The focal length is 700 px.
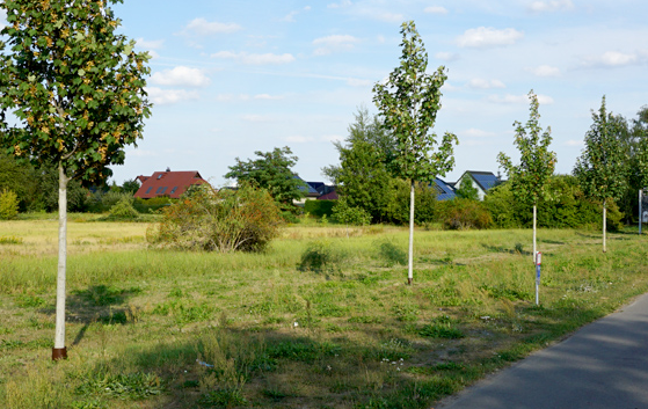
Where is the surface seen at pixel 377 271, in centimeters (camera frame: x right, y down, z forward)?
(164, 203, 2141)

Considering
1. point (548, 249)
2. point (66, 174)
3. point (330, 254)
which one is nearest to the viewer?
point (66, 174)

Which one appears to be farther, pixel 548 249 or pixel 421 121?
pixel 548 249

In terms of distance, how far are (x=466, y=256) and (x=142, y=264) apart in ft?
42.6

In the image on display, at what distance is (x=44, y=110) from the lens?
901 cm

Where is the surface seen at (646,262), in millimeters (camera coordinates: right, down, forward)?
(11178, 2010, 23947)

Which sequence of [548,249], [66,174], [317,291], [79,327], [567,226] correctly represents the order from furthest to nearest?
[567,226]
[548,249]
[317,291]
[79,327]
[66,174]

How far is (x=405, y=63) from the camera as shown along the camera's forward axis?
1793 centimetres

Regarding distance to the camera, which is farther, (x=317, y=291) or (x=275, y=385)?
(x=317, y=291)

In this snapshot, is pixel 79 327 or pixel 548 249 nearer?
pixel 79 327

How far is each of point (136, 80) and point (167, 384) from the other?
399cm

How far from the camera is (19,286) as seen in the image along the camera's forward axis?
1756cm

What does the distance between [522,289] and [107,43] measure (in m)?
10.9

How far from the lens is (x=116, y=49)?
9.23 m

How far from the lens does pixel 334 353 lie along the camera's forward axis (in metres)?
9.70

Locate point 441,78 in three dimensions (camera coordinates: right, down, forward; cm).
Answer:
(306, -329, 1790)

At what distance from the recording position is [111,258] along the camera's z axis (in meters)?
22.3

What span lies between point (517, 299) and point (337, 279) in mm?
5535

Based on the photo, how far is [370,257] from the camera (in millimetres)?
26782

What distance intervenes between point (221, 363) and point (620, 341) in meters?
5.78

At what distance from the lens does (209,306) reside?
47.8 ft

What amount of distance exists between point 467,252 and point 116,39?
22.7 m

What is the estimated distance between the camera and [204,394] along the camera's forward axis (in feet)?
24.9
